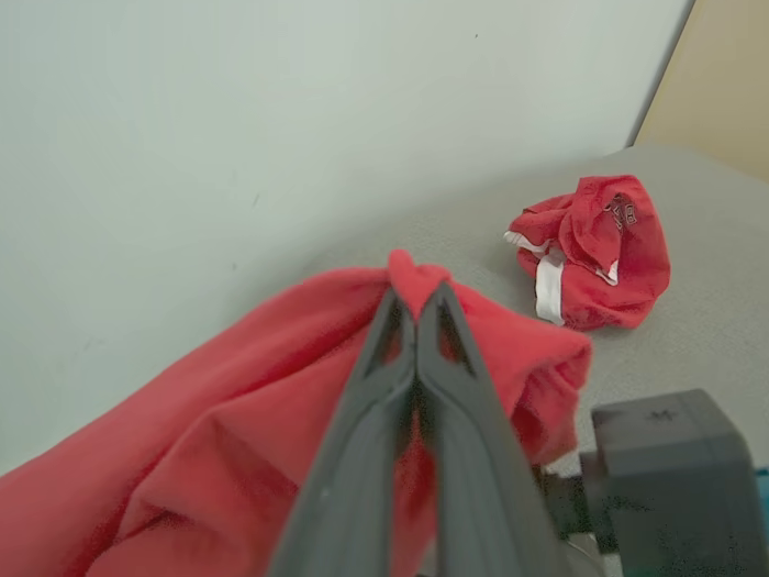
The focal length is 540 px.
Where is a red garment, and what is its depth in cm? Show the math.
Position in the image: (591, 243)
Opposite edges: (536, 282), (662, 230)
Apparent span = sqrt((662 - 536)^2 + (282 - 230)^2) = 136 px
True span ≈ 13.5 cm
Distance from the camera = focal length * true span / apparent span = 540 * 13.5 / 136 = 53.6 cm
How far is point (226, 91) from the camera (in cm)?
54.3
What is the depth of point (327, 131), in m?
0.672
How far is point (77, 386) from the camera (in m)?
0.580
